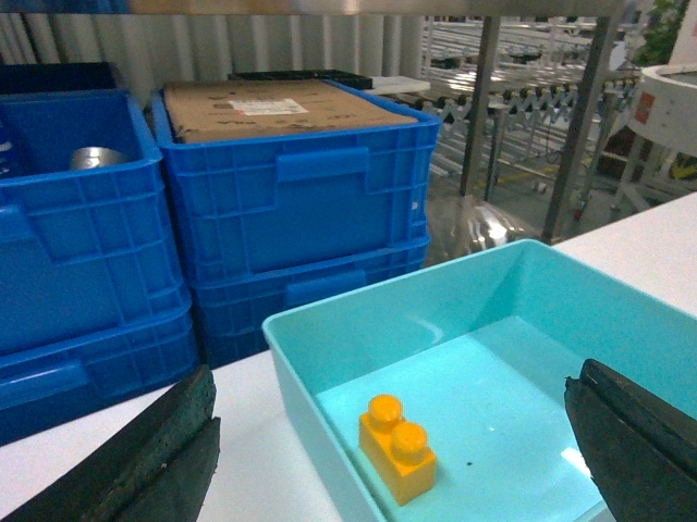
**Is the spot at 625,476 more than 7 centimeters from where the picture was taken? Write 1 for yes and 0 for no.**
1

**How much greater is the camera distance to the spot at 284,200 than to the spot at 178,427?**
around 40.4 centimeters

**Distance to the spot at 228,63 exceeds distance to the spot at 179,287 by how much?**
around 137.0 centimeters

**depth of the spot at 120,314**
around 42.3 centimeters

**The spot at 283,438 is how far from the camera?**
around 37.5 centimeters

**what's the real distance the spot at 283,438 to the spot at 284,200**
around 24.8 centimeters

